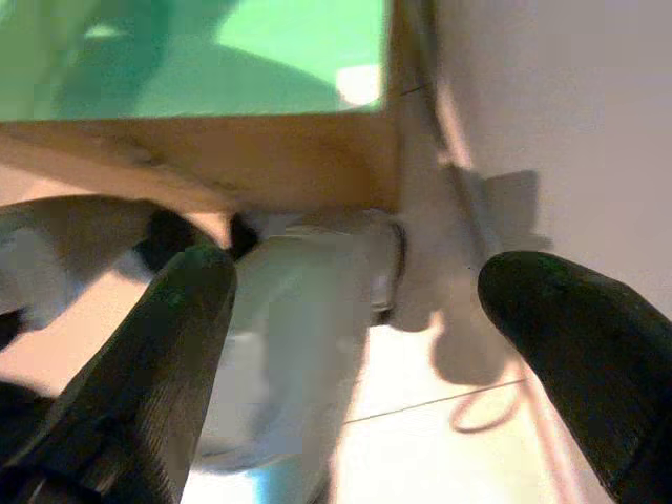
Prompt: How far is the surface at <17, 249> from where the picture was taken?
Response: About 33.1 centimeters from the camera.

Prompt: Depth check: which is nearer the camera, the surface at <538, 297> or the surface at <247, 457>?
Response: The surface at <538, 297>.

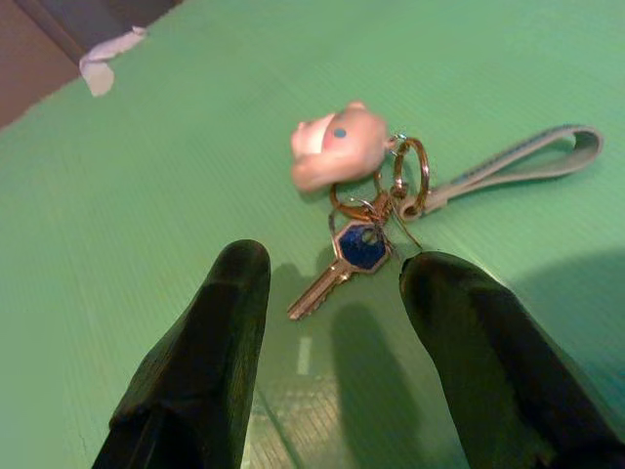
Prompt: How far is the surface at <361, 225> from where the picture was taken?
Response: About 14.1 centimeters from the camera.

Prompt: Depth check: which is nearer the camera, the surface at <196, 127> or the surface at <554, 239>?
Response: The surface at <554, 239>.

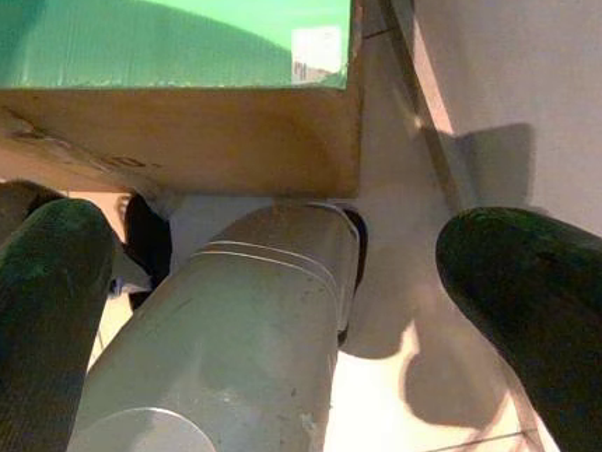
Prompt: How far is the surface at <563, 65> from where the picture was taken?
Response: About 30.3 centimeters from the camera.

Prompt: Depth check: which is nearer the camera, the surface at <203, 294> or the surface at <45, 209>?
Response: The surface at <45, 209>.

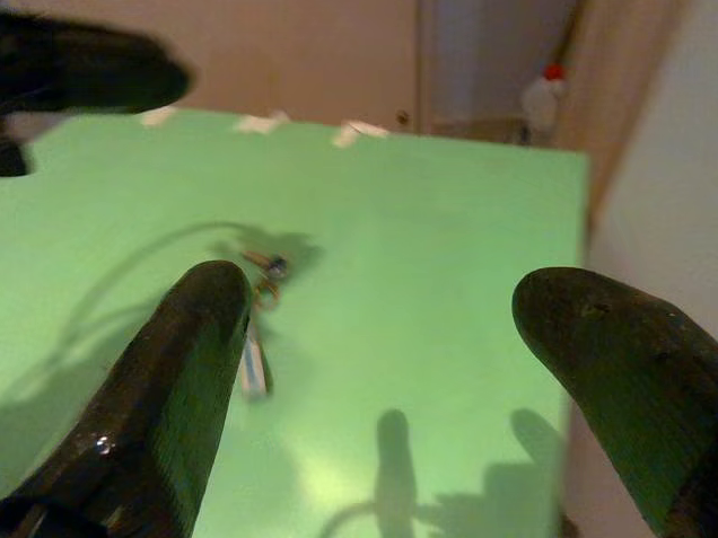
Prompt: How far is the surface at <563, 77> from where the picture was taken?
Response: About 80.6 centimeters from the camera.

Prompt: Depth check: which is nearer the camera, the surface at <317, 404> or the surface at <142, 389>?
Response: The surface at <142, 389>.

